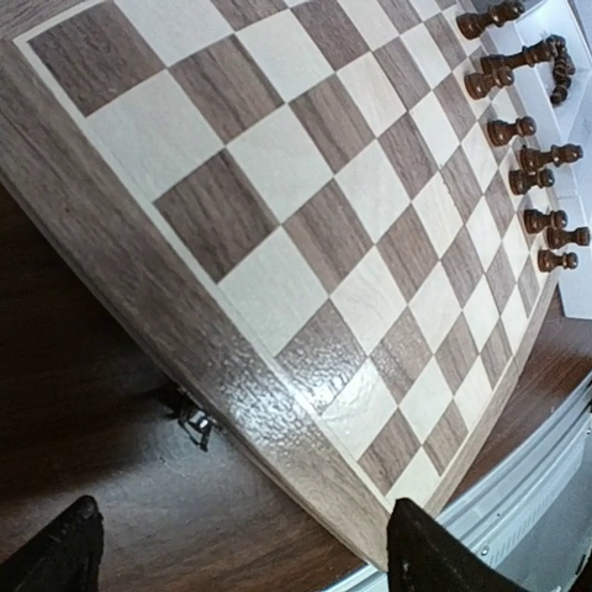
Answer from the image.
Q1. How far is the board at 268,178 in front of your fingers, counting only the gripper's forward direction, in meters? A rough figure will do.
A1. 0.07 m

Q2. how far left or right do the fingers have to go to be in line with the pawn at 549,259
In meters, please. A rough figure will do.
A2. right 0.20 m

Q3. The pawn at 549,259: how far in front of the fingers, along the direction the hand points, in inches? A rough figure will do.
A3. 6 in

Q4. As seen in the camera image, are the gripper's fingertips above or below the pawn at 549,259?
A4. below

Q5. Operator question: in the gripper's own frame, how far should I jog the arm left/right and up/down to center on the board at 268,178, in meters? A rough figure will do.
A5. right 0.01 m, up 0.07 m

